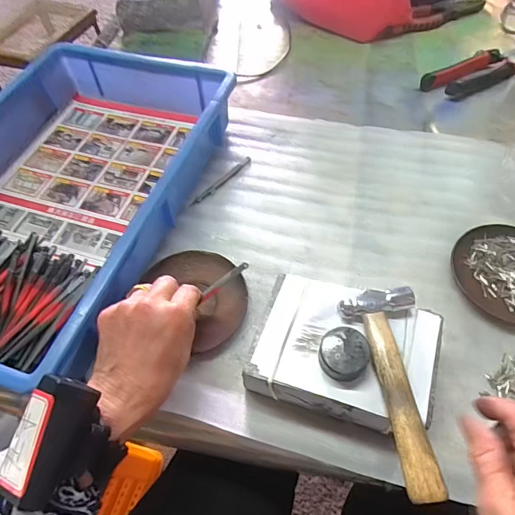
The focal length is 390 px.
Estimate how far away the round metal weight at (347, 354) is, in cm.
30.6
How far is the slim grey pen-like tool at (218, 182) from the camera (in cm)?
50.0
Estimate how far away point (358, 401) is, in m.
0.313
